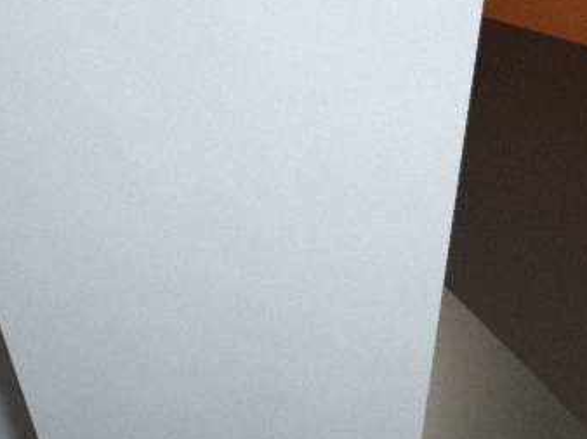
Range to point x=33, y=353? Approximately 38.2 cm
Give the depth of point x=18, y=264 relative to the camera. Approximately 35.2 cm
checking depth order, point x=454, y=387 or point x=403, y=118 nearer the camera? Point x=403, y=118
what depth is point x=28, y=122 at Approximately 31.3 cm
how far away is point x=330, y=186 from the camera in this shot Approximately 33.3 cm
